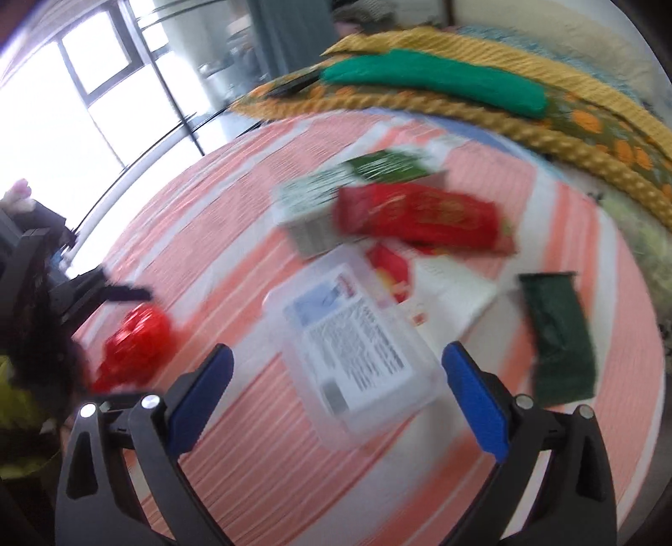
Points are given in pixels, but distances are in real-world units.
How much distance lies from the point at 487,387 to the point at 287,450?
0.109 metres

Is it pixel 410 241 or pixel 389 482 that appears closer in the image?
pixel 389 482

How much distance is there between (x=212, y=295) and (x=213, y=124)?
2.793 meters

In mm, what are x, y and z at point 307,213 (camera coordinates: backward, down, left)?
(-157, -40, 17)

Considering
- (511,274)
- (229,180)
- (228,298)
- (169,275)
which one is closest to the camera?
(511,274)

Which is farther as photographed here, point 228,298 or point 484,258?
point 228,298

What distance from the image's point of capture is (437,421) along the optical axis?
11.2cm

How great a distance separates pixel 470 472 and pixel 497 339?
0.078 metres

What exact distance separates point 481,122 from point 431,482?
0.374 meters

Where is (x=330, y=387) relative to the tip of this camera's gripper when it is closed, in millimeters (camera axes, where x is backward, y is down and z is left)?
(25, 11, 3)

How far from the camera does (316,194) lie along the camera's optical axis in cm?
16.4

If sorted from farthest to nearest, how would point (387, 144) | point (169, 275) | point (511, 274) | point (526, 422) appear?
point (387, 144) → point (169, 275) → point (511, 274) → point (526, 422)

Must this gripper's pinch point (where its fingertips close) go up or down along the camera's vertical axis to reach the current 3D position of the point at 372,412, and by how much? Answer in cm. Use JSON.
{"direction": "down", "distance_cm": 1.8}

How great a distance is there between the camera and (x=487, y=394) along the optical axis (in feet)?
0.228

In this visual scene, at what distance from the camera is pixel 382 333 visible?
109mm

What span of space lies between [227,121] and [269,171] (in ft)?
8.238

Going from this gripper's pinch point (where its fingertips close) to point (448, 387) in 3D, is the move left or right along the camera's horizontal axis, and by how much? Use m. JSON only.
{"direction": "right", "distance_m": 0.060}

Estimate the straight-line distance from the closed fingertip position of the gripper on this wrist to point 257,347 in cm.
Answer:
6.0

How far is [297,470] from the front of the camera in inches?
4.38

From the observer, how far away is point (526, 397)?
6.3cm

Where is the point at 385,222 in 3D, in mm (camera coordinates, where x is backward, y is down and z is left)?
(-138, -30, -28)

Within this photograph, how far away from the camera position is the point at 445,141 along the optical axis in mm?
233

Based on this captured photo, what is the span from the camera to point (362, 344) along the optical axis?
0.358 ft

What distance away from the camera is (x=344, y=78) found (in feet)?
1.030

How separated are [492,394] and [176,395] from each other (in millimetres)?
108

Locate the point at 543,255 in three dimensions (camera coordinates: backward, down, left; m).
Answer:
(-0.145, -0.016, -0.154)

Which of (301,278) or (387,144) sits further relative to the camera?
(387,144)
